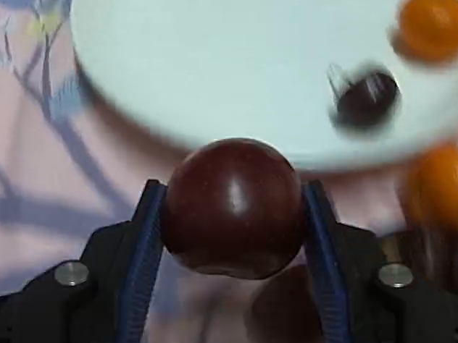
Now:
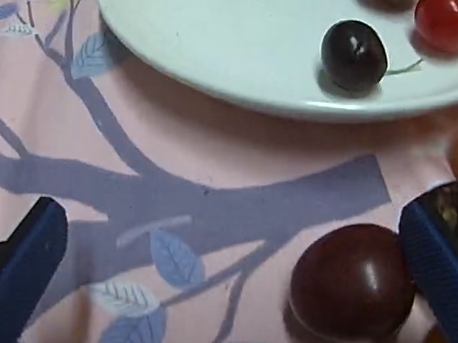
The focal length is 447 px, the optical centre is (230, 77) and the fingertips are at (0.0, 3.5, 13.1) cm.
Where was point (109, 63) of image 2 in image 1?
[85, 102]
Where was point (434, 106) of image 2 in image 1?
[386, 149]
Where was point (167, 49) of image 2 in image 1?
[139, 91]
